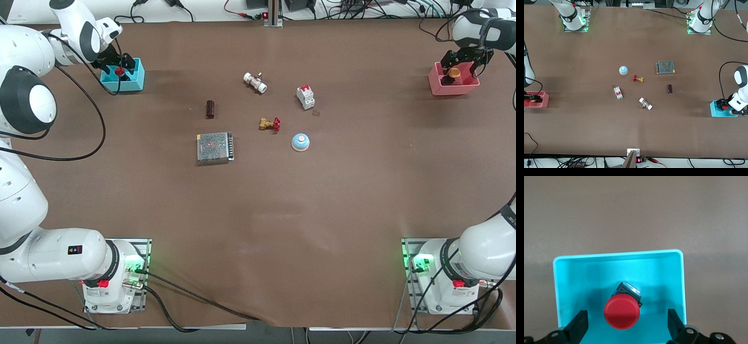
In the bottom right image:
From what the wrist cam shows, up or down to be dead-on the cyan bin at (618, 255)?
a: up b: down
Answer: a: up
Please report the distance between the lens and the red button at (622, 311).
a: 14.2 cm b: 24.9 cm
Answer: a: 14.2 cm
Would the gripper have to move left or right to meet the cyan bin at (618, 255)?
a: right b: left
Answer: b: left
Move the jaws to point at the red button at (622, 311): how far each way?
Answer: left: 0.5 cm; up: 1.2 cm
